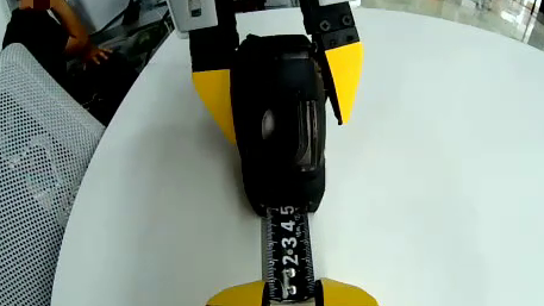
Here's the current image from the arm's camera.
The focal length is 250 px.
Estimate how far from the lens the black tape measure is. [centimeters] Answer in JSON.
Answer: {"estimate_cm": 12.0}
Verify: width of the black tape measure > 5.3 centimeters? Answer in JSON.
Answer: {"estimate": false}
